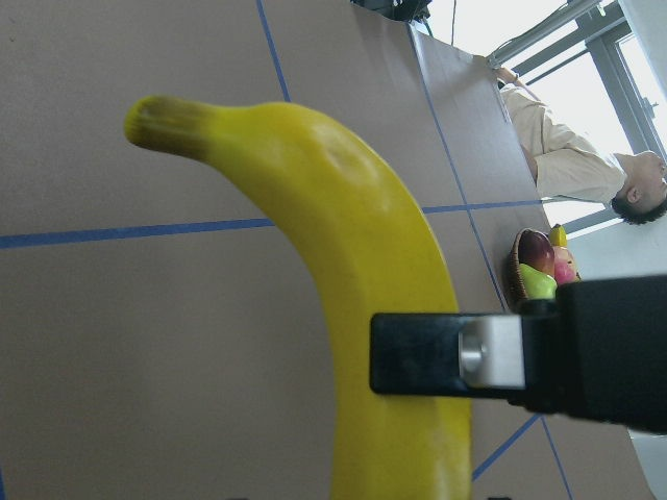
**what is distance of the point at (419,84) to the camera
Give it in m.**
approximately 0.946 m

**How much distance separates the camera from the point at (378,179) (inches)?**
approximately 6.0 in

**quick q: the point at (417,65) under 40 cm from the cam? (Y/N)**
N

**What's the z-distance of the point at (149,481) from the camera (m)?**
approximately 0.390 m

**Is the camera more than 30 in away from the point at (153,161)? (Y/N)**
N

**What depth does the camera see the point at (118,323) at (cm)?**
approximately 41.2 cm

